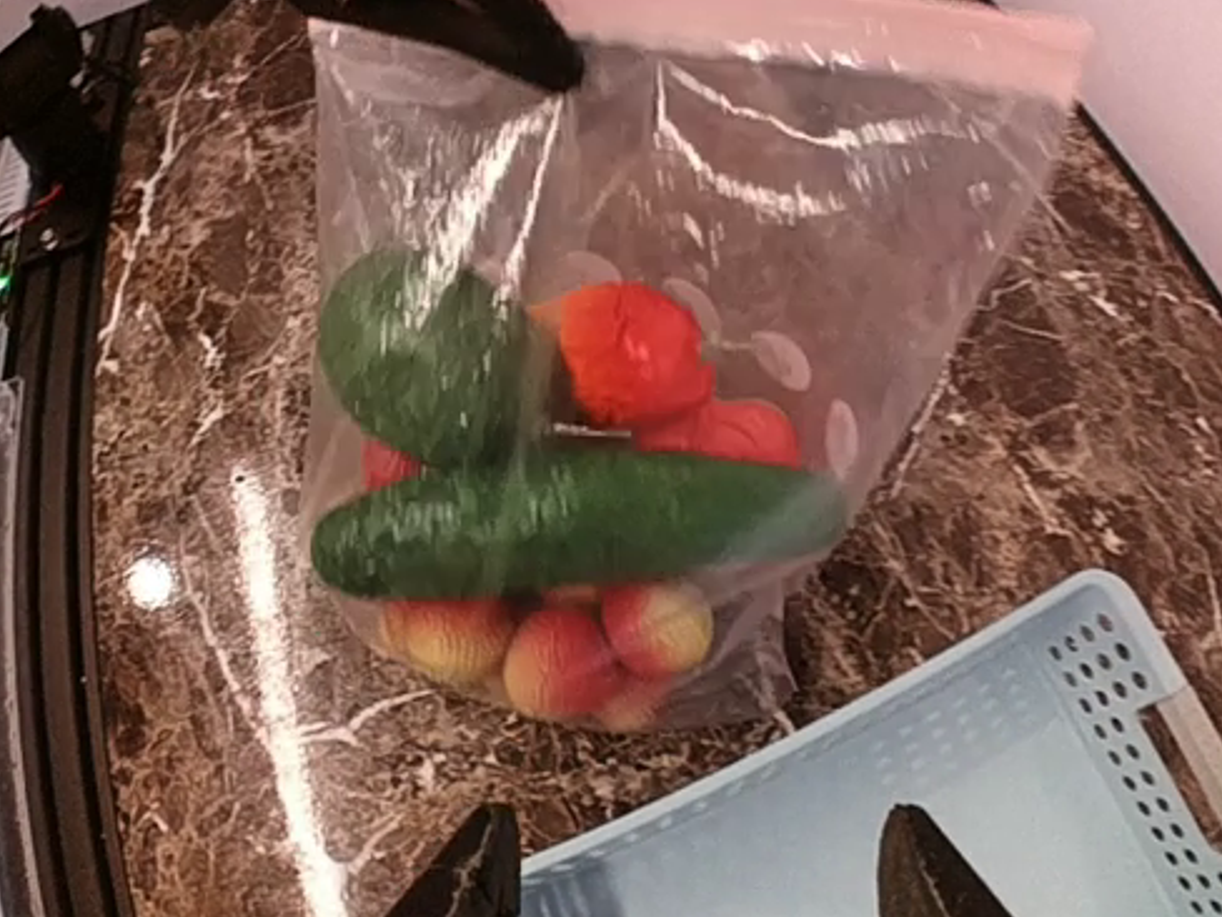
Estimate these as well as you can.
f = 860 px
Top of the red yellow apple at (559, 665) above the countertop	127 mm
